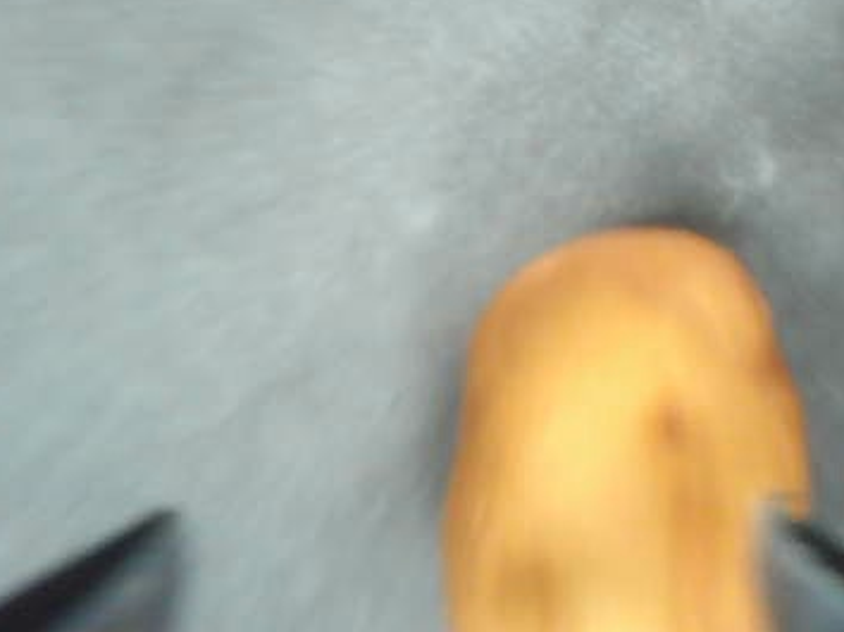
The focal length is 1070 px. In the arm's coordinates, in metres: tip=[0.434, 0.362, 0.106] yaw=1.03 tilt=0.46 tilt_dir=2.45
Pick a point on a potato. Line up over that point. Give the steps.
Potato: pixel (623, 511)
Going straight down, the gripper lands at: (470, 515)
Offset right in the picture ≈ 0.021 m
Offset up in the picture ≈ 0.002 m
Picture right, in the arm's axes = (cos(yaw), sin(yaw)) = (cos(1.03), sin(1.03)) = (0.515, 0.857)
Picture up, in the arm's axes = (-sin(yaw), cos(yaw)) = (-0.857, 0.515)
Move = offset right × picture right + offset up × picture up = 0.021 × (0.515, 0.857) + 0.002 × (-0.857, 0.515) = (0.009, 0.019) m
Goal = tip + move = (0.434, 0.362) + (0.009, 0.019) = (0.443, 0.381) m
Distance to move = √(0.009² + 0.019²) = 0.021 m
Lined up before moving (within 0.02 m)? 0.021 ≥ 0.02, so no
